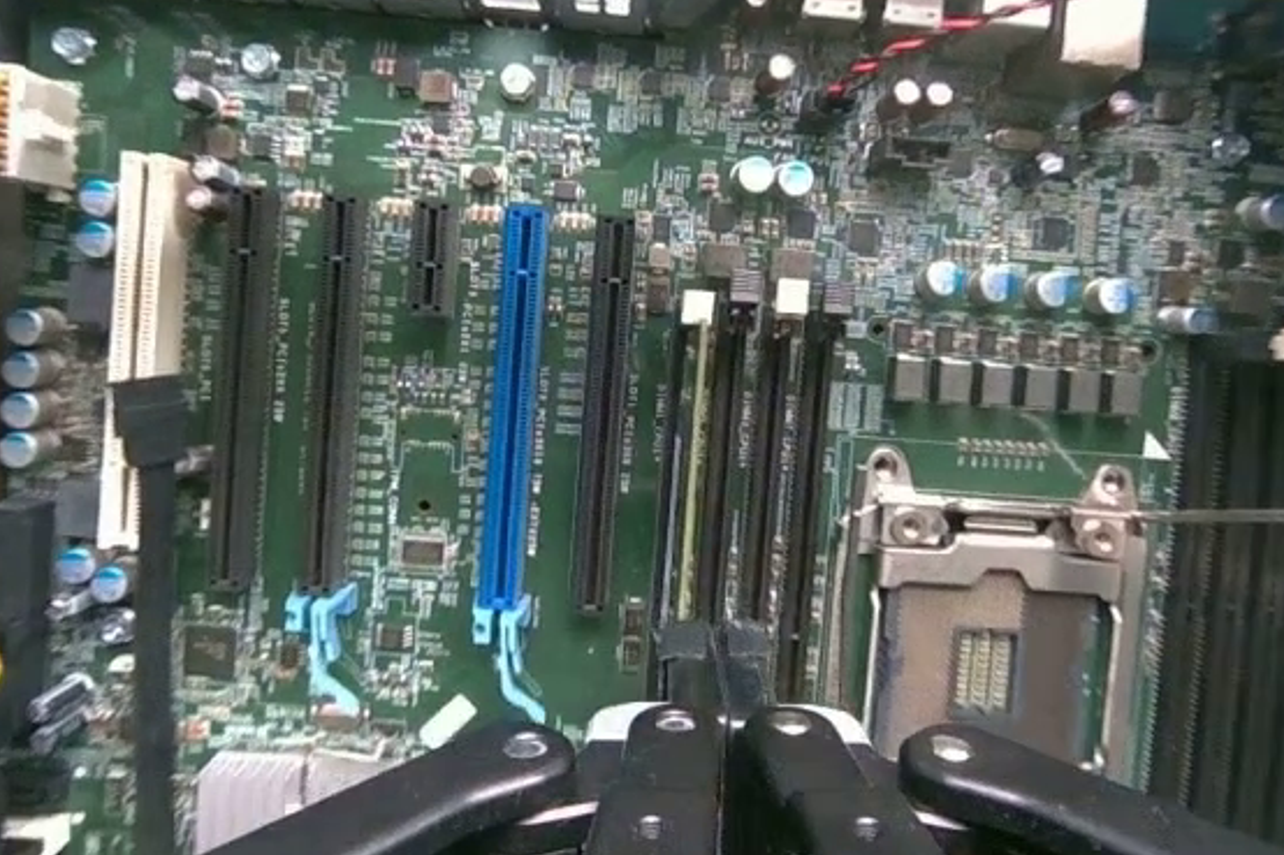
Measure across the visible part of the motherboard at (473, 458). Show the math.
Actual size ≈ 27.4 cm
Edges: (9, 436), (1185, 494)
Size in pixels = sqrt((1185 - 9)^2 + (494 - 436)^2) = 1177 px
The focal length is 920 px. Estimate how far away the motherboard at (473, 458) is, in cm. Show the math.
Depth = focal length * actual size / size in pixels = 920 * 27.4 / 1177 = 21.4 cm
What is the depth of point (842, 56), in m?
0.21
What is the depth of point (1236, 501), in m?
0.22
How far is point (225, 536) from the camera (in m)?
0.20
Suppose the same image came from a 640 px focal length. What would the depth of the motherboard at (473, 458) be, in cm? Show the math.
Depth = focal length * actual size / size in pixels = 640 * 27.4 / 1177 = 14.9 cm
